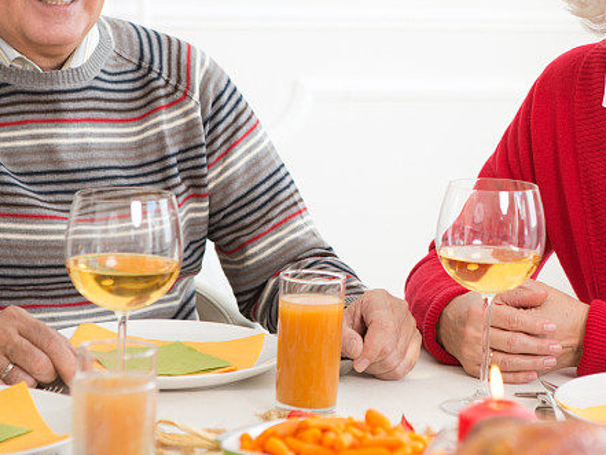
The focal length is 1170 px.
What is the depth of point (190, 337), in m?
1.518
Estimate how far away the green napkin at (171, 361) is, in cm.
136.2
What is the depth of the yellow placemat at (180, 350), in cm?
144.4
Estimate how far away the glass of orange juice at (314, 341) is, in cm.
125.9
